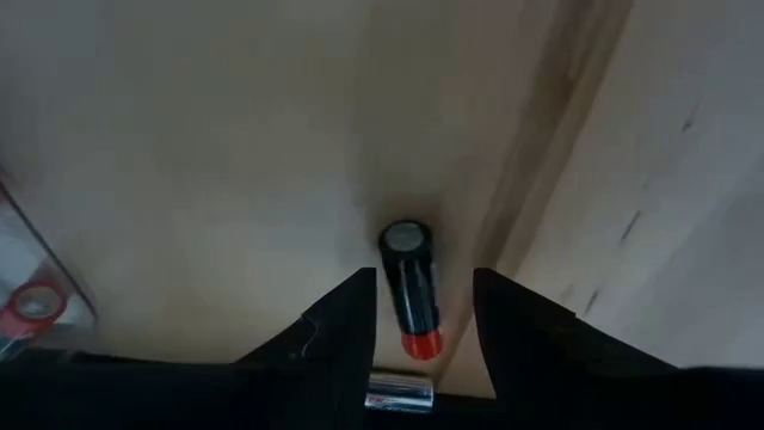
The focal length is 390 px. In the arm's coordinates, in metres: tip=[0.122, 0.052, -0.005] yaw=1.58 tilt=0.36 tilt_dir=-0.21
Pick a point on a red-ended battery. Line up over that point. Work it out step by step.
Red-ended battery: at (407, 234)
Spot straight below the gripper: (422, 283)
Offset right in the image ~ -0.005 m
Offset up in the image ~ 0.018 m
Image right, in the arm's axes = (cos(yaw), sin(yaw)) = (cos(1.58), sin(1.58)) = (-0.009, 1.000)
Image up, in the arm's axes = (-sin(yaw), cos(yaw)) = (-1.000, -0.009)
Move = offset right * image right + offset up * image up = -0.005 * (-0.009, 1.000) + 0.018 * (-1.000, -0.009) = (-0.018, -0.005) m
Goal = tip + move = (0.122, 0.052) + (-0.018, -0.005) = (0.104, 0.047) m
Distance to move = sqrt((-0.018)**2 + (-0.005)**2) = 0.019 m
Lined up already (within 0.02 m)? 0.019 < 0.02, so yes
